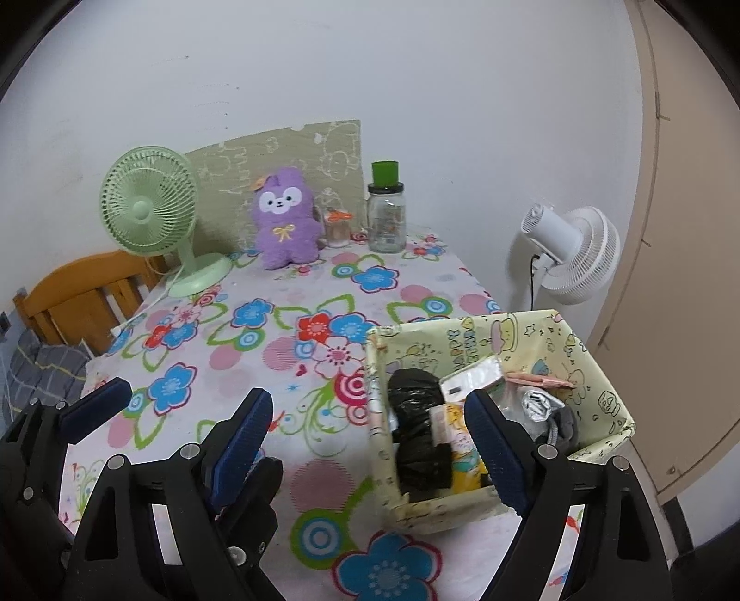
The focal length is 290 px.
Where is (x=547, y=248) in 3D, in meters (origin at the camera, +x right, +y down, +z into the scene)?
(0.457, -0.173, 0.605)

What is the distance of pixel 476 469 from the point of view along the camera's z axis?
0.548 feet

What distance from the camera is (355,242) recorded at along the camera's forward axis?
0.642m

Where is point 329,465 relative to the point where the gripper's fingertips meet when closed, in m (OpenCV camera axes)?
(-0.036, 0.102, 0.110)

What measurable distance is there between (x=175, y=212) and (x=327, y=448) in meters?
0.449

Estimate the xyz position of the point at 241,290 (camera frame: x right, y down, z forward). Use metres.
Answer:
(-0.241, -0.051, 0.504)

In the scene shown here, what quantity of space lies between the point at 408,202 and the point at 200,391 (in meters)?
0.602

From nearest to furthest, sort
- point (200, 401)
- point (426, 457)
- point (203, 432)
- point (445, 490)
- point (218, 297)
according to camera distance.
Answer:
point (445, 490) < point (426, 457) < point (203, 432) < point (200, 401) < point (218, 297)

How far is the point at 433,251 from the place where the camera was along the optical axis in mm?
577

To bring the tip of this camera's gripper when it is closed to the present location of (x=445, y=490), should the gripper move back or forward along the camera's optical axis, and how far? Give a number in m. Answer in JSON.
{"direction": "forward", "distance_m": 0.034}

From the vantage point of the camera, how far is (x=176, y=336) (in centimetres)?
40.3

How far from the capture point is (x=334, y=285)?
492 mm

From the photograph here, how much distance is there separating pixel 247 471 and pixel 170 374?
0.356 meters

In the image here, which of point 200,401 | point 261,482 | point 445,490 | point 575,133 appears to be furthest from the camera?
point 575,133

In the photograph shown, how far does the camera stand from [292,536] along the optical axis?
18.1 centimetres

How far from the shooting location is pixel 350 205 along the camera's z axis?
0.649 meters

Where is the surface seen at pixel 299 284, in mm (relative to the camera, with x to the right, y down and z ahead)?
(-124, -58, 503)

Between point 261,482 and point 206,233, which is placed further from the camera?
point 206,233

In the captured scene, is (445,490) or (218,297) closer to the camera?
(445,490)

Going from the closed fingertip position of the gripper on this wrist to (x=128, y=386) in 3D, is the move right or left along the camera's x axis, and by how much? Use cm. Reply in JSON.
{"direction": "left", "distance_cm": 14.6}

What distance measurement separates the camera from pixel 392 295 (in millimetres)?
453

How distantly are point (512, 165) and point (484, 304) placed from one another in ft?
1.589

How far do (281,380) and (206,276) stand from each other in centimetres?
35.2

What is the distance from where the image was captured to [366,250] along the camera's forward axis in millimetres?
596

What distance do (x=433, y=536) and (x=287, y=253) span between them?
0.523 m

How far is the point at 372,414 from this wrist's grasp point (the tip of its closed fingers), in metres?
0.050
